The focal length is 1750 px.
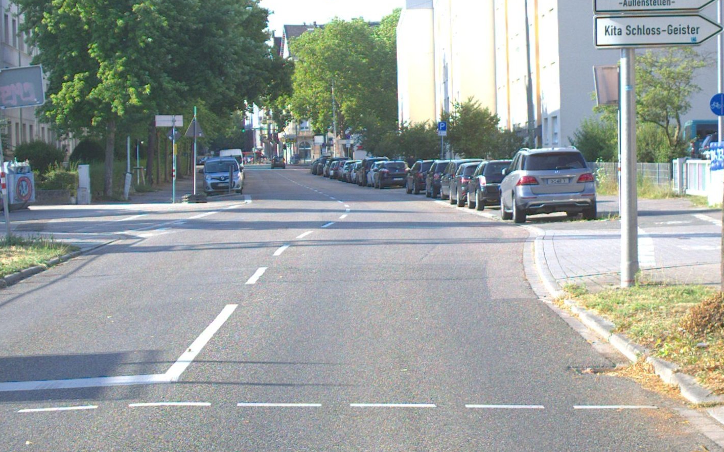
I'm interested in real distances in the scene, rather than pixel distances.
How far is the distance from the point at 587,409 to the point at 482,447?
5.35ft

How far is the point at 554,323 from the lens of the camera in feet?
52.9

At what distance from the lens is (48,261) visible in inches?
1046

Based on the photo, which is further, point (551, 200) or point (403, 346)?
point (551, 200)

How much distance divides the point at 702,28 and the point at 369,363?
7375mm

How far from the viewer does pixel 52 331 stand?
16296mm

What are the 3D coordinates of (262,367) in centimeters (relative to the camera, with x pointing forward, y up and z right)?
(1287, -103, -73)

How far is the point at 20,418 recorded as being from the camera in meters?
10.7

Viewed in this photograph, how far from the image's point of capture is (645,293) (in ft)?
57.6

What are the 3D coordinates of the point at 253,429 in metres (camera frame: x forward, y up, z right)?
(10.08, -1.16, -0.62)

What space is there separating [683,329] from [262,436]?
5070mm

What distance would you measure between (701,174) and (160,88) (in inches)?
919

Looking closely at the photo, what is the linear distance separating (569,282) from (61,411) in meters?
9.81

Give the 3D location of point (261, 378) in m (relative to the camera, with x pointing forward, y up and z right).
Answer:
(12.34, -1.07, -0.70)

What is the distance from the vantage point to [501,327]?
51.8 ft

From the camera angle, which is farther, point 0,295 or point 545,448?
point 0,295

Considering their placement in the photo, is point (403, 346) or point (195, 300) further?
point (195, 300)

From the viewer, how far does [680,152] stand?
60.3m

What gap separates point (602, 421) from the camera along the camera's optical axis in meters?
10.5

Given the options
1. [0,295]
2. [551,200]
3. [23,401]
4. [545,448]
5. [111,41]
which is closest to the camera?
[545,448]

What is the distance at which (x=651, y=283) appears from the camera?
1864 cm

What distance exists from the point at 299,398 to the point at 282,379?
0.97 m

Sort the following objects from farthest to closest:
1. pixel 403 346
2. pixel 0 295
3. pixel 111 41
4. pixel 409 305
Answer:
pixel 111 41
pixel 0 295
pixel 409 305
pixel 403 346
